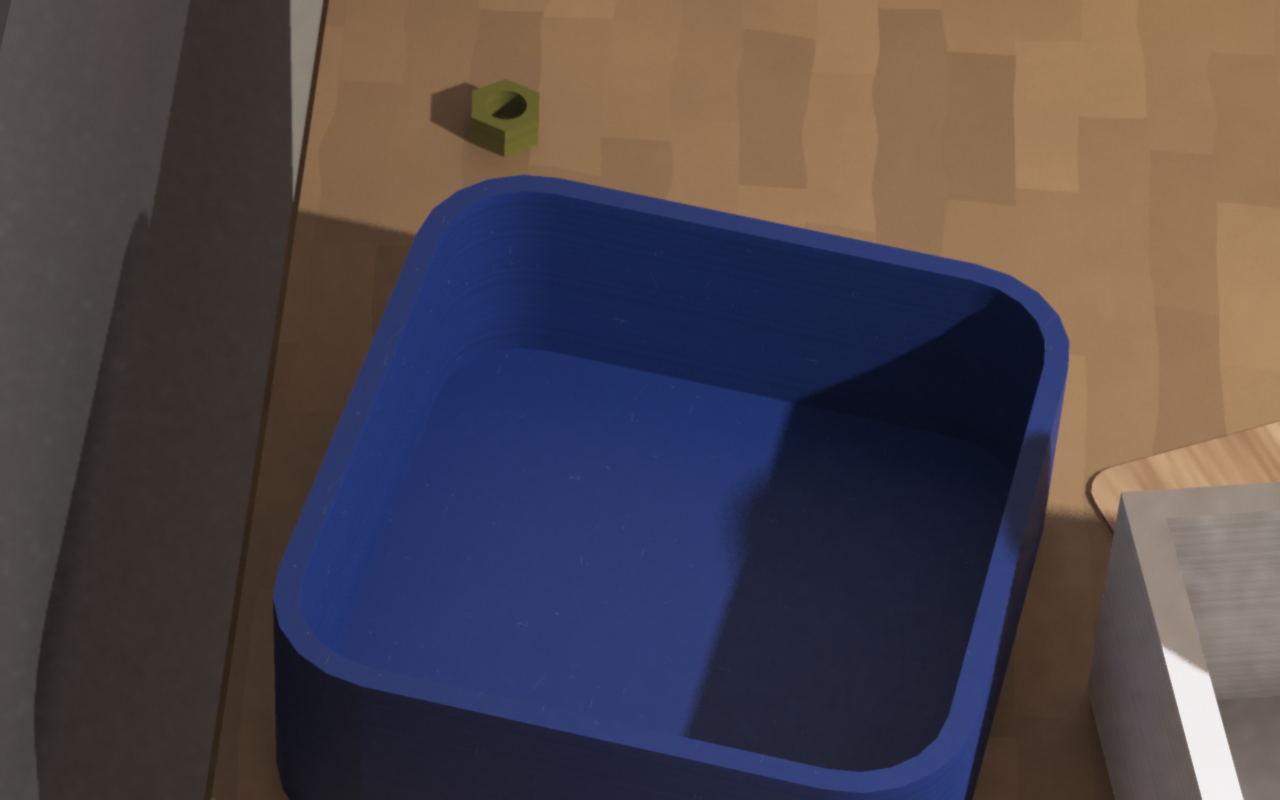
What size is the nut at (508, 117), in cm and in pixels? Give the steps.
True span ≈ 1.9 cm
Endpoints: (472, 117), (538, 117)
Apparent span = 538 − 472 = 66 px
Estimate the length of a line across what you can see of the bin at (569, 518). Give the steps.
True span ≈ 18.1 cm
Endpoints: (320, 467), (1021, 611)
Apparent span = √((1021 − 320)² + (611 − 467)²) = 716 px
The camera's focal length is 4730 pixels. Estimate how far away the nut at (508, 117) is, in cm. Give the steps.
Distance from the camera = focal length × true span ÷ apparent span = 4730 × 1.9 ÷ 66 = 136.2 cm
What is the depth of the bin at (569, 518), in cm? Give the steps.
Distance from the camera = focal length × true span ÷ apparent span = 4730 × 18.1 ÷ 716 = 119.6 cm
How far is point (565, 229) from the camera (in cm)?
126.1
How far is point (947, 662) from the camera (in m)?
1.22
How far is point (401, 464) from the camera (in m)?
1.25
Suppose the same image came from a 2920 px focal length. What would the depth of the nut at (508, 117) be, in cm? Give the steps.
Distance from the camera = focal length × true span ÷ apparent span = 2920 × 1.9 ÷ 66 = 84.1 cm
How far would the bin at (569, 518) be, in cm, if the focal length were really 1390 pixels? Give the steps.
Distance from the camera = focal length × true span ÷ apparent span = 1390 × 18.1 ÷ 716 = 35.1 cm
